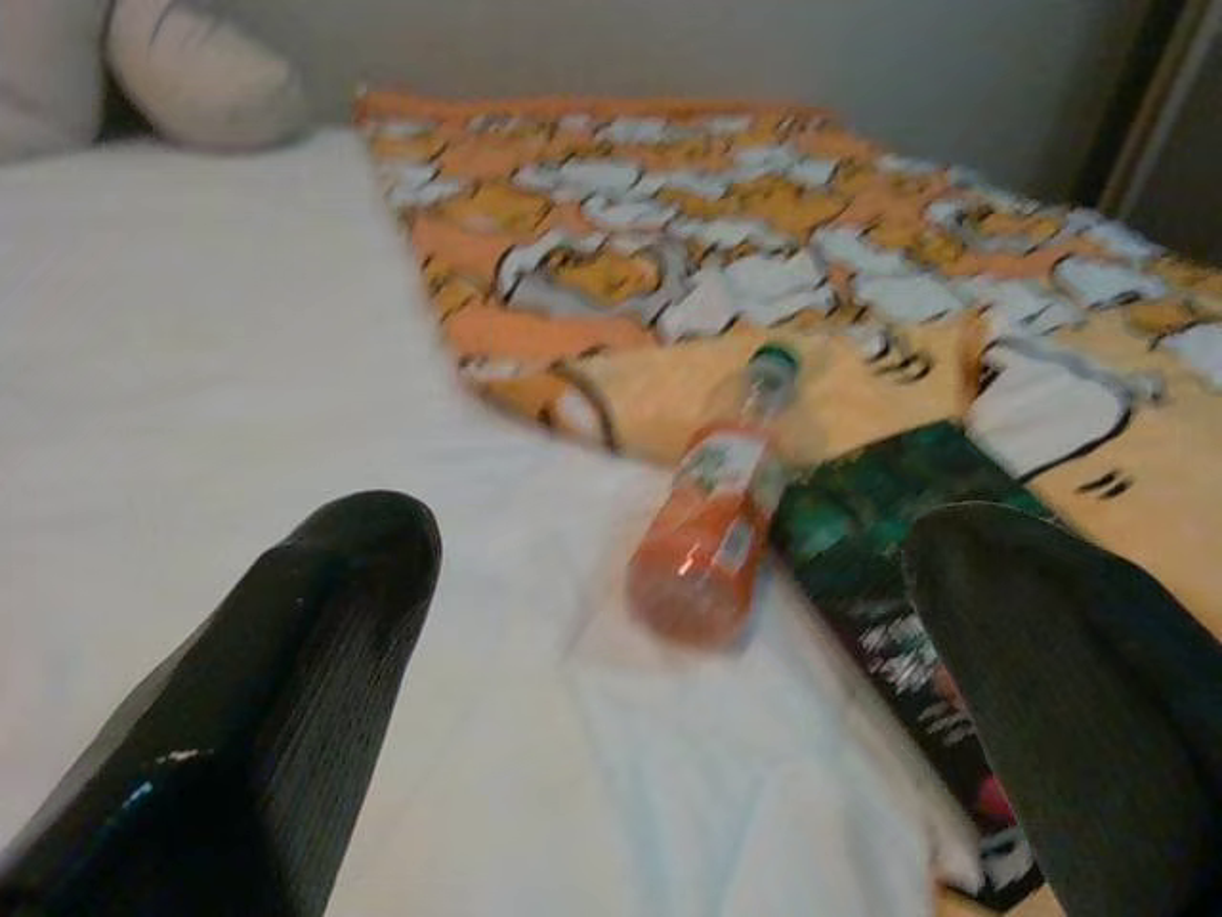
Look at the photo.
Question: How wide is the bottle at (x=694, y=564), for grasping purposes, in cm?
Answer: 4.7 centimeters

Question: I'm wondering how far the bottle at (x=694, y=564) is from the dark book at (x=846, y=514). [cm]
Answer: 10.8 centimeters

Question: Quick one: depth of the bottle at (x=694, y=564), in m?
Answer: 0.314 meters

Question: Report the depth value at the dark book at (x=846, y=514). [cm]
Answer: 38.3 centimeters

